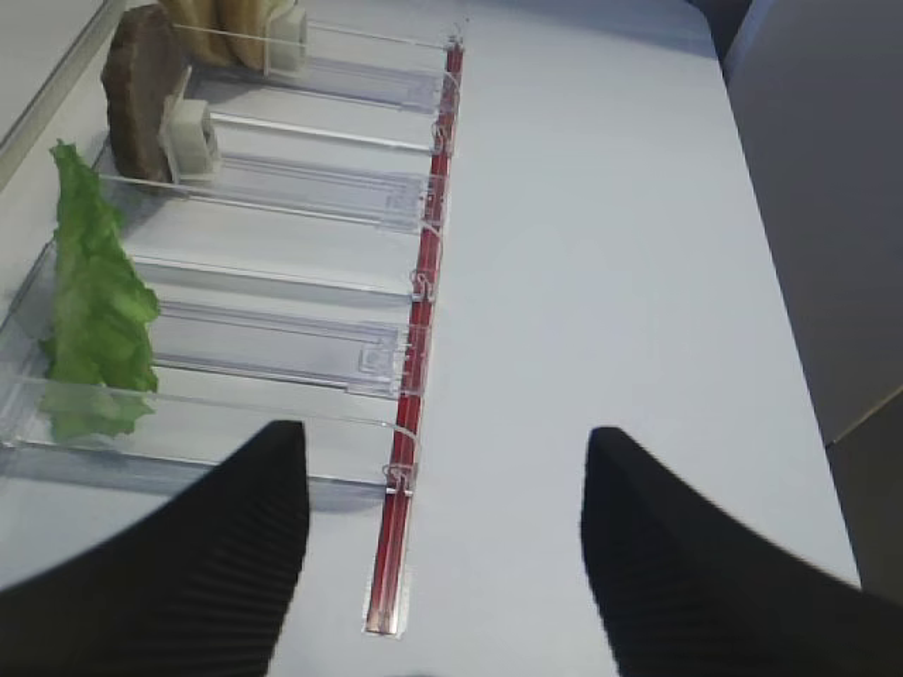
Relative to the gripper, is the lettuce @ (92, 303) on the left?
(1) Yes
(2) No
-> (1)
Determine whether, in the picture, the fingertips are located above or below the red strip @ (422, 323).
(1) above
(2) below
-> (2)
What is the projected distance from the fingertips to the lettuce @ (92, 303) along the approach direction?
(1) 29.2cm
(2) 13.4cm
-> (2)
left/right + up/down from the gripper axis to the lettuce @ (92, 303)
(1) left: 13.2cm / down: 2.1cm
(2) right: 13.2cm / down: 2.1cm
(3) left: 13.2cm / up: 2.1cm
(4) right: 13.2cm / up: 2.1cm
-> (1)
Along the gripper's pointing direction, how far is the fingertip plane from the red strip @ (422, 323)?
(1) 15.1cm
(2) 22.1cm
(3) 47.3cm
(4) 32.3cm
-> (2)
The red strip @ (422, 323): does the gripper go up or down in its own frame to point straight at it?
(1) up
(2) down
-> (2)
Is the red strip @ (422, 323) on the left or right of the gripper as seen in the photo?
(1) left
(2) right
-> (1)
